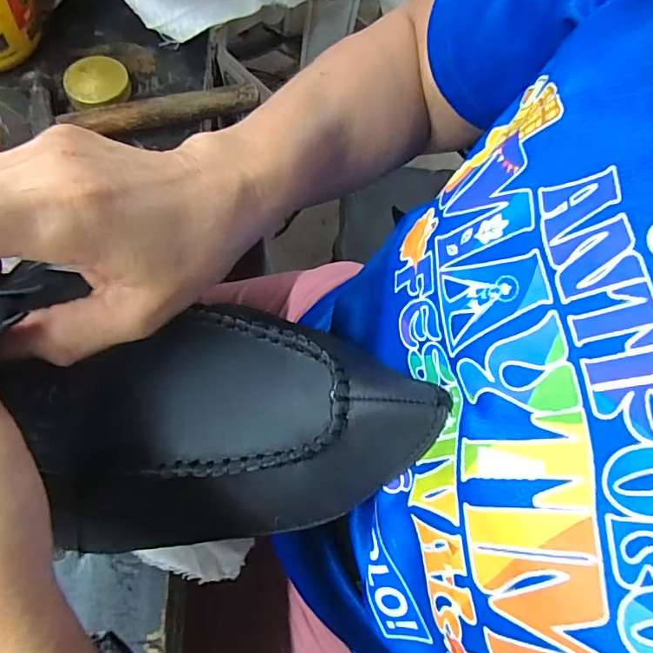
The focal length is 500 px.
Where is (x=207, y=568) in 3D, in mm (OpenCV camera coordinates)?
(-67, 133, 270)

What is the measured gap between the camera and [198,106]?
403mm

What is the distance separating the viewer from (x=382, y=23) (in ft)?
1.023

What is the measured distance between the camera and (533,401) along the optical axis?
0.193 meters

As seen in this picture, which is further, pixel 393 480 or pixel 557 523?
pixel 393 480

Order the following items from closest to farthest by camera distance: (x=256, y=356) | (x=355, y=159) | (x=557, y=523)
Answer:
(x=557, y=523)
(x=256, y=356)
(x=355, y=159)

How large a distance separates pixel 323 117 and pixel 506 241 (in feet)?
0.401

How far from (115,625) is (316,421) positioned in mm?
180

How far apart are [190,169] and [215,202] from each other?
19 mm

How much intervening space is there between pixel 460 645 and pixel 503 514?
0.058 metres

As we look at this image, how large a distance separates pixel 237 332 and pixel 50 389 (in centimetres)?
8.4

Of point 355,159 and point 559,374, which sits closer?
point 559,374

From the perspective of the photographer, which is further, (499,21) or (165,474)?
(499,21)

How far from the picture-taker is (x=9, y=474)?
0.151 metres

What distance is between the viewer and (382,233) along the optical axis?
609 mm

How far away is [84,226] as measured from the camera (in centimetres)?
15.7

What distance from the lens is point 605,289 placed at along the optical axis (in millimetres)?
176

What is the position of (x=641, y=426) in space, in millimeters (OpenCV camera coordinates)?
(95, 31, 168)

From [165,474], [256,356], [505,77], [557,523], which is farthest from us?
[505,77]

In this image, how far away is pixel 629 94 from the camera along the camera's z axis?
0.582 ft

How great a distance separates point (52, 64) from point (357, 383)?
419 mm

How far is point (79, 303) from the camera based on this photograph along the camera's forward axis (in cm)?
18.3

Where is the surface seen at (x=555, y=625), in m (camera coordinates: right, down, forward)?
(0.070, 0.093, 0.167)
